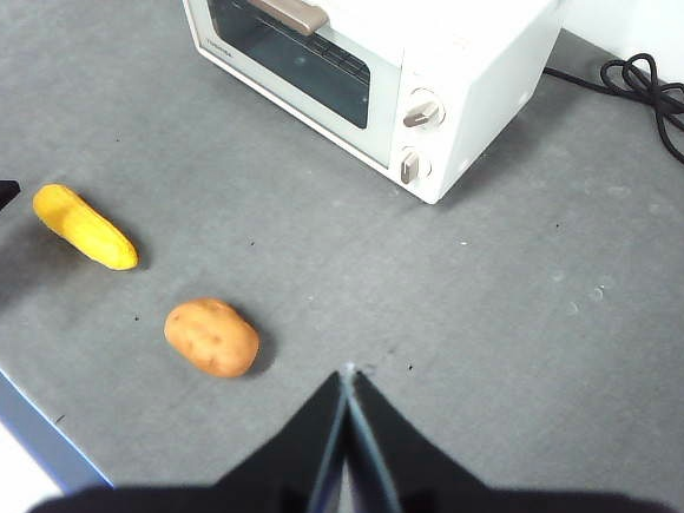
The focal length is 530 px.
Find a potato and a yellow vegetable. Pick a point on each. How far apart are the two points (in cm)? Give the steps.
Potato: at (204, 329), depth: about 47.9 cm
Yellow vegetable: at (63, 211), depth: about 55.0 cm
Offset across the image: about 20.0 cm
Depth offset = 55.0 - 47.9 = 7.1 cm
Total distance = sqrt(offset across the image^2 + depth offset^2) = sqrt(20.0^2 + 7.1^2) = 21.2 cm
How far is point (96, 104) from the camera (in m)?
0.657
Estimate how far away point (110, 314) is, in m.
0.539
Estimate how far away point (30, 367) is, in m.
0.513
